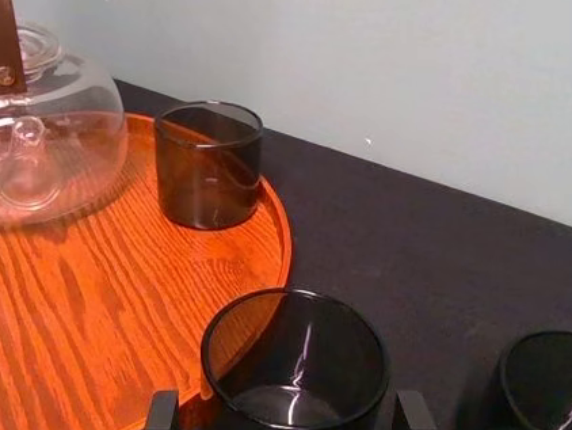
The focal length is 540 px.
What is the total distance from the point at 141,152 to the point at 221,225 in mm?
121

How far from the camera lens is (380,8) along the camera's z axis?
39.9cm

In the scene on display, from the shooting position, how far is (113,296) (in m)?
0.27

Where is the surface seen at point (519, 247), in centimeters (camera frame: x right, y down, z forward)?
(15.1, 2.1, 34.9)

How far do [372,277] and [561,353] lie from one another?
12.3cm

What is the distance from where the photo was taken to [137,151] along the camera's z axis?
413 mm

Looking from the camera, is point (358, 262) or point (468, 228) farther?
point (468, 228)

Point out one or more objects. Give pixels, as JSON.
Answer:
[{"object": "glass", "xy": [294, 375]}]

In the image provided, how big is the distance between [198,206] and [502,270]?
0.19 metres

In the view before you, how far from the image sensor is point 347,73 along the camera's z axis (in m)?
0.43

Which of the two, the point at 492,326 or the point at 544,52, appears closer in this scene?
the point at 492,326

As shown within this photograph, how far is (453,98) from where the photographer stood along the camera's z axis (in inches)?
15.63

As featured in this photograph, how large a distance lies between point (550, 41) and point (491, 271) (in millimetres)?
154

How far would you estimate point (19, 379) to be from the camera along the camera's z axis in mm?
224

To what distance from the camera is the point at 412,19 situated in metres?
0.39

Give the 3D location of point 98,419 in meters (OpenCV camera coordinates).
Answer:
(-0.077, 0.084, 0.211)

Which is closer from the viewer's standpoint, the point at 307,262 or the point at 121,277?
the point at 121,277

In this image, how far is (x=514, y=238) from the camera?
1.176 ft
